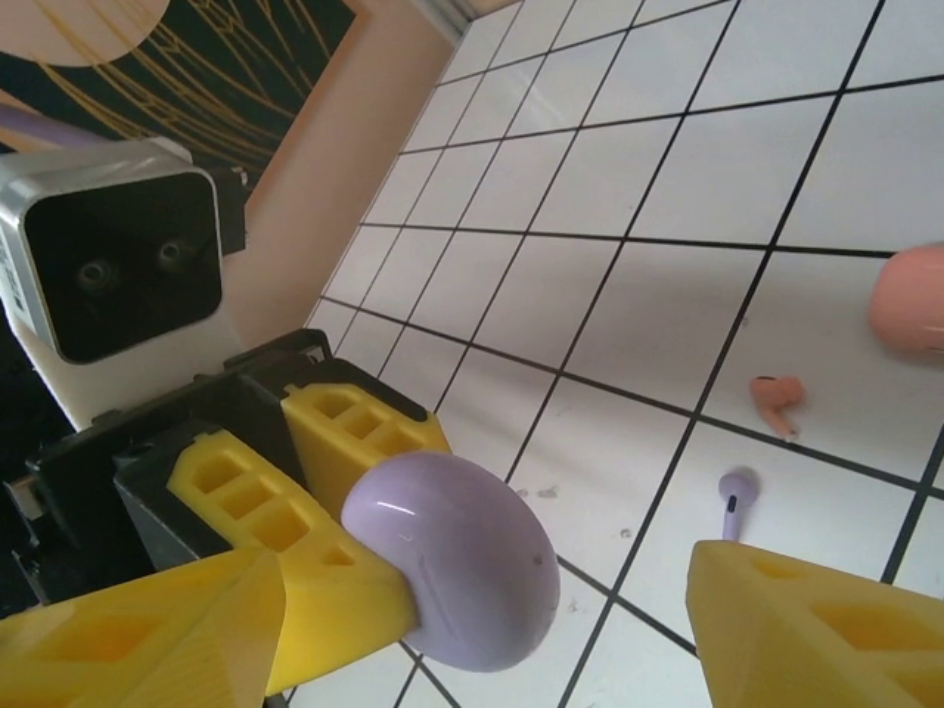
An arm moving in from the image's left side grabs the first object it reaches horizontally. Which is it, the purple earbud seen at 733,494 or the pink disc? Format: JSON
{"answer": "the purple earbud"}
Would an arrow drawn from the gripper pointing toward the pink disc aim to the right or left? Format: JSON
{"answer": "right"}
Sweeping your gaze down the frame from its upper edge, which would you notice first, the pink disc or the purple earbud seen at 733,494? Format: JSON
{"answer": "the pink disc"}
